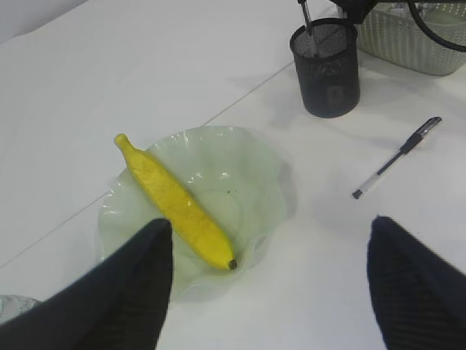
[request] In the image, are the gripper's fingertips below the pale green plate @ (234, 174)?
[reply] Yes.
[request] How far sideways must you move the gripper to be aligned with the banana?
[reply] Left by 3.2 inches.
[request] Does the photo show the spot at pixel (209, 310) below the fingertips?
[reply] Yes.
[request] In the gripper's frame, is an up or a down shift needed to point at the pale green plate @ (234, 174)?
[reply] Down.
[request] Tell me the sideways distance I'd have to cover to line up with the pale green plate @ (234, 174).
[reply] Left by 1.6 inches.
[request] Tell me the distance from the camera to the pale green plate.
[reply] Around 20.1 inches.
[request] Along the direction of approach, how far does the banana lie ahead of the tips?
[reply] Around 11.2 inches.
